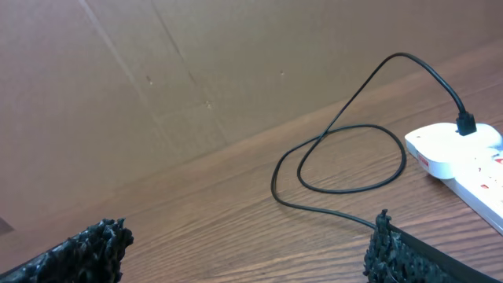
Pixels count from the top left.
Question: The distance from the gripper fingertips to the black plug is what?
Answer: 27.5 centimetres.

